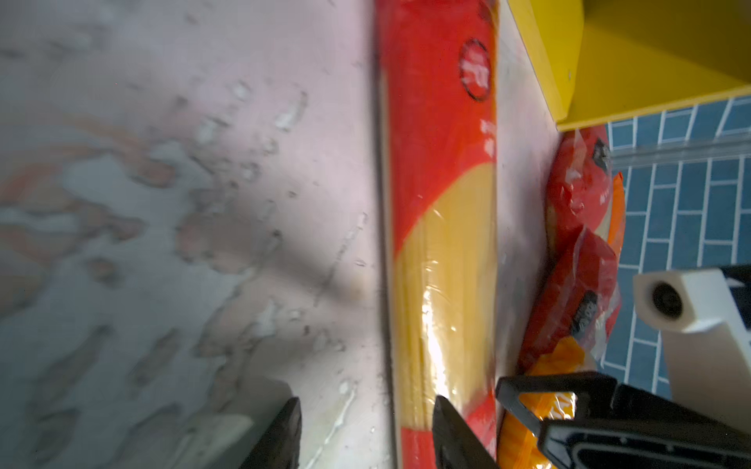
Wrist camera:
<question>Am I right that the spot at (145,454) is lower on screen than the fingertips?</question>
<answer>Yes.</answer>
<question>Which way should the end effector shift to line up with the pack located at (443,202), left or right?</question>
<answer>That's right.</answer>
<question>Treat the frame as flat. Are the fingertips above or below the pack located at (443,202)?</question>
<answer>In the frame, the fingertips are below the pack located at (443,202).</answer>
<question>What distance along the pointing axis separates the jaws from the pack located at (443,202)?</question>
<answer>About 0.042 metres along the axis.</answer>
